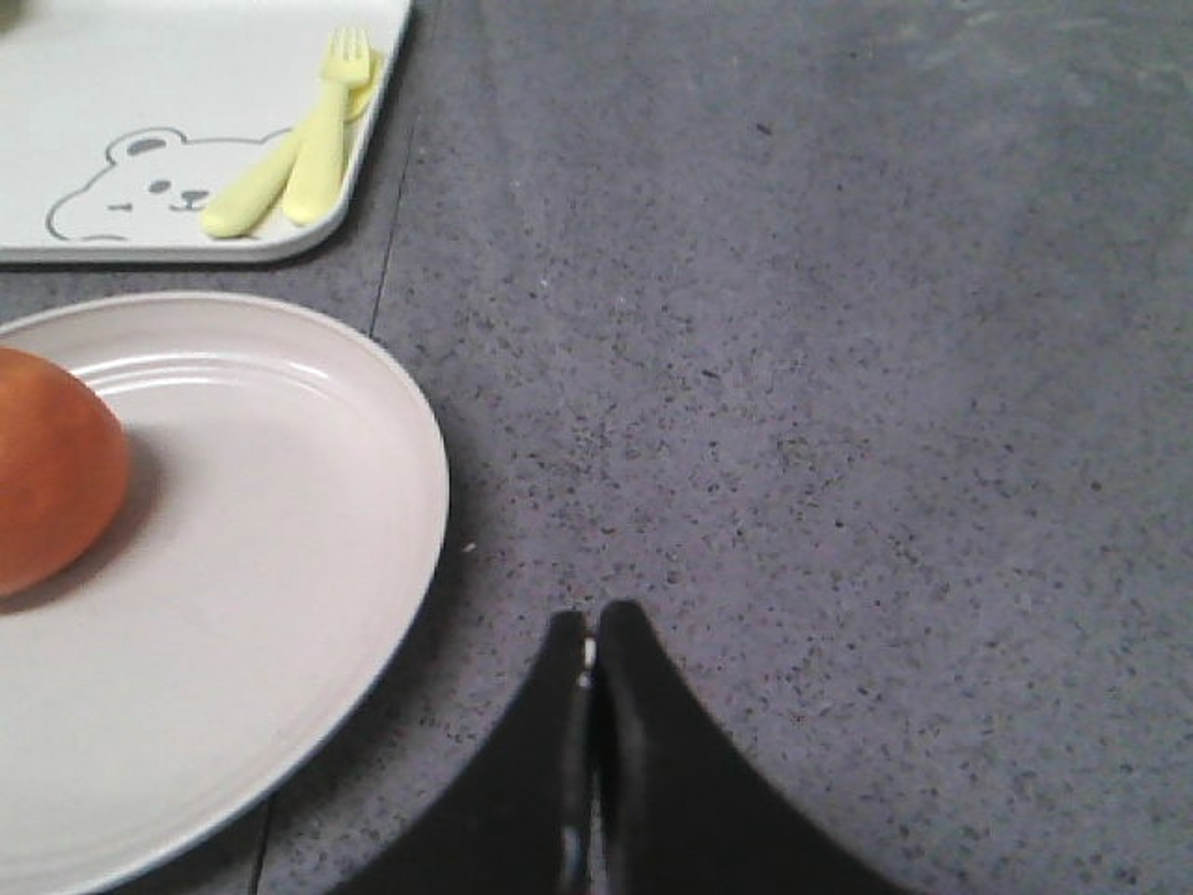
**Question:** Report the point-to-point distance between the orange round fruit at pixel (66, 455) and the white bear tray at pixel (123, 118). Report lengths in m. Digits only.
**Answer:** 0.268

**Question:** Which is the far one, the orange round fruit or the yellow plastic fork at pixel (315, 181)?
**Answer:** yellow plastic fork

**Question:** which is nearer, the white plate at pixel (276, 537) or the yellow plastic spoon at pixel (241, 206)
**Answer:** white plate

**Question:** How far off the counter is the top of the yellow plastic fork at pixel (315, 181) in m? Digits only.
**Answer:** 0.015

